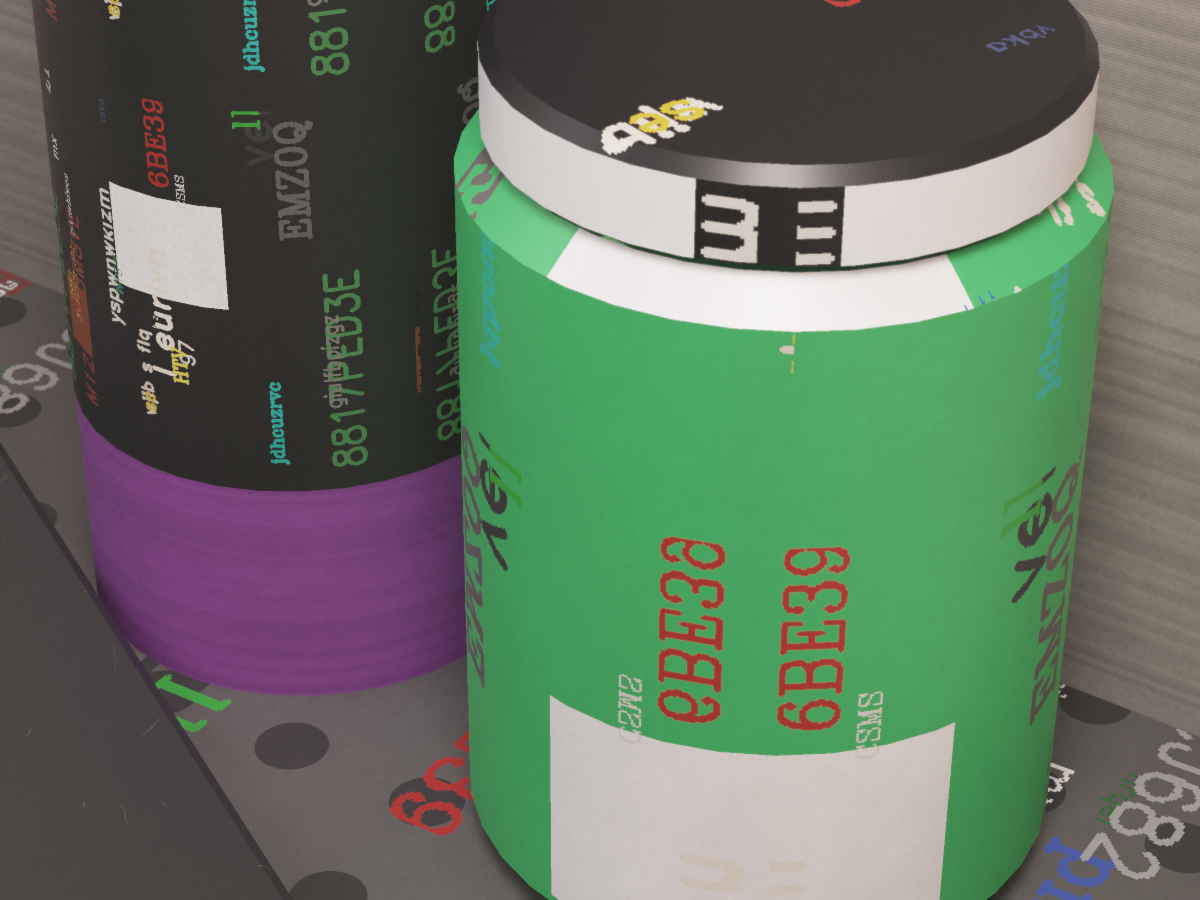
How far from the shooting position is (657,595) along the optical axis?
39.2cm

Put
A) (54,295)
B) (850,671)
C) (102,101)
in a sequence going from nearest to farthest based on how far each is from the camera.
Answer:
(850,671) → (102,101) → (54,295)

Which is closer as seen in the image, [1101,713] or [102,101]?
[102,101]

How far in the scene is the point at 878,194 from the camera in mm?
361

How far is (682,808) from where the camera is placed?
0.41 metres

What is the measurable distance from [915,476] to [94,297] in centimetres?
14.4

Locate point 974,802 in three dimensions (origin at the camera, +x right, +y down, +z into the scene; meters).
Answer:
(0.053, 0.050, 0.421)

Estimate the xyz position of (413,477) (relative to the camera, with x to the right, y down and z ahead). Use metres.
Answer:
(-0.029, 0.004, 0.468)

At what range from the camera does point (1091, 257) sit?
0.39m

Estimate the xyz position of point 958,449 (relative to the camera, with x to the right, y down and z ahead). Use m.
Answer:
(0.046, 0.000, 0.382)

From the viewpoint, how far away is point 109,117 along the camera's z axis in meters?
0.44

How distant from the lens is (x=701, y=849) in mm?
413

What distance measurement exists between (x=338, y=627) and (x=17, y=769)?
5.7 cm

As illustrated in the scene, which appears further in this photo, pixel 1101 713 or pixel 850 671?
pixel 1101 713

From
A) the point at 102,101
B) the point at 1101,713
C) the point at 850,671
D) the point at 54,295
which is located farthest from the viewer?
the point at 54,295

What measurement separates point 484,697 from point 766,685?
5.3 centimetres

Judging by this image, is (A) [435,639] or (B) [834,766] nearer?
(B) [834,766]

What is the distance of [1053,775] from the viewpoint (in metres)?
0.47

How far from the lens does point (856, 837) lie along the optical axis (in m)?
0.41

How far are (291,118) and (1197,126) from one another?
12.9 centimetres

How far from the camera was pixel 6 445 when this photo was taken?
546mm

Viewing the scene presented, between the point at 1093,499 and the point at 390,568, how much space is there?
0.365ft
